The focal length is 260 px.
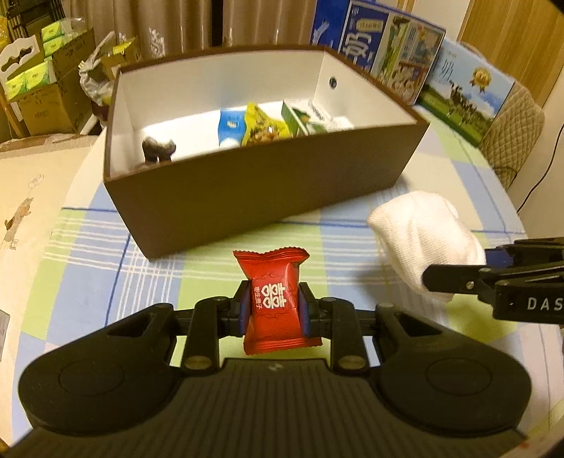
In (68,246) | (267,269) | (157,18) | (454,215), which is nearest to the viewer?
(267,269)

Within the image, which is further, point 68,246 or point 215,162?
point 68,246

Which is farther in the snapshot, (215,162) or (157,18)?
(157,18)

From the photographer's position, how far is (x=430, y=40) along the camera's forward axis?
0.382 m

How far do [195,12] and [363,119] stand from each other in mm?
1307

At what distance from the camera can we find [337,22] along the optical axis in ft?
1.095

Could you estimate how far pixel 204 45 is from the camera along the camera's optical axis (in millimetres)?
1169

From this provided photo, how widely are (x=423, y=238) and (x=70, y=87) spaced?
1.216 m

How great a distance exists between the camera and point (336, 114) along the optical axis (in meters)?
0.428

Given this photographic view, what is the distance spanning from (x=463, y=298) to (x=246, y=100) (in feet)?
1.477

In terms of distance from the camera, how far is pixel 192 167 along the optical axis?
179mm

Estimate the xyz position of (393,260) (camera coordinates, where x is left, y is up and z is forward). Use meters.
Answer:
(-0.089, -0.028, 0.184)

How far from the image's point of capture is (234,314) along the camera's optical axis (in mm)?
103

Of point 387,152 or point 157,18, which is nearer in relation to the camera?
point 387,152

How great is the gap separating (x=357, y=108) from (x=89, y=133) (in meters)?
1.091

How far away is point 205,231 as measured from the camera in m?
0.251

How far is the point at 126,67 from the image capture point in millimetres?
276

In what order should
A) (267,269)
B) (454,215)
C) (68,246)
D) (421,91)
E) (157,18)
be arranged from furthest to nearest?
(157,18)
(421,91)
(68,246)
(454,215)
(267,269)

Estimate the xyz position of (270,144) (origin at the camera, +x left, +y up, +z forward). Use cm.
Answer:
(0.4, 6.0, 19.4)

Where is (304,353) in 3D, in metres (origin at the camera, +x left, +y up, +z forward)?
(-0.026, -0.118, 0.216)

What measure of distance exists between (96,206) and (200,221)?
168 mm

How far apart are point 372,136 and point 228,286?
0.204 m

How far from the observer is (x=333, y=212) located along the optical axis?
31.7cm
